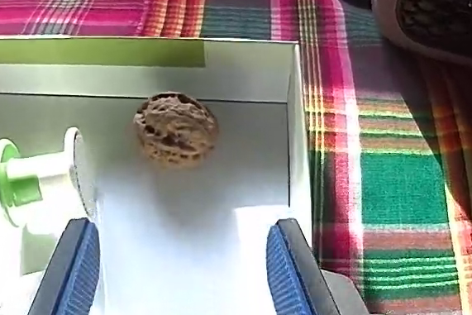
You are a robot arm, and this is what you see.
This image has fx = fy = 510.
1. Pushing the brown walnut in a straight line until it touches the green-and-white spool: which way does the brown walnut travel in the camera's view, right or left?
Left
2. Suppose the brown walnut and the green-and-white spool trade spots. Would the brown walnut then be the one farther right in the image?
No
